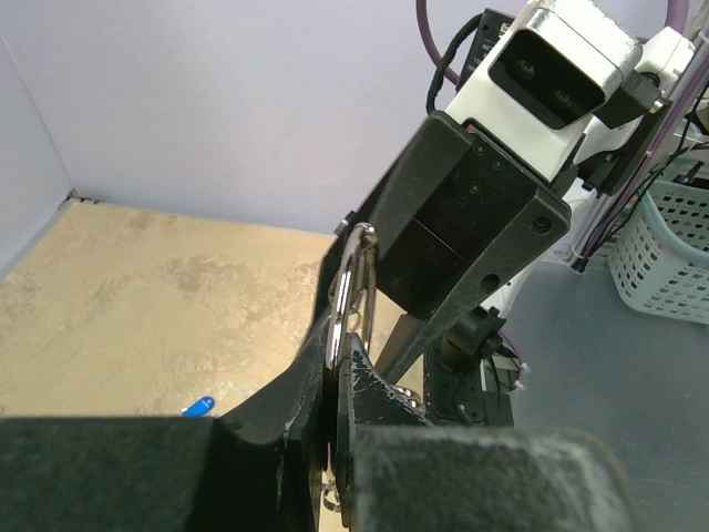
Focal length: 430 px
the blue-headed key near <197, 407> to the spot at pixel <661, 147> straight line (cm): 79
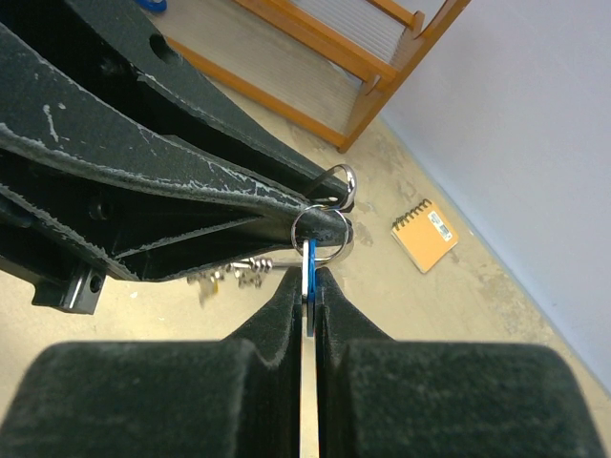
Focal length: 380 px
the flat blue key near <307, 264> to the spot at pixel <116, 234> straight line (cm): 6
